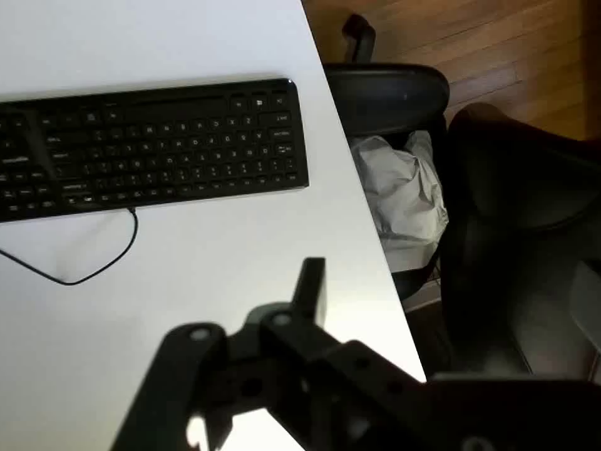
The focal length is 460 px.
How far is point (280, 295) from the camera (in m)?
0.692
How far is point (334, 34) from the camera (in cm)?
122.4
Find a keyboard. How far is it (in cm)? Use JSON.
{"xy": [63, 155], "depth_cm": 53.5}
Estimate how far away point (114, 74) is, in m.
0.521
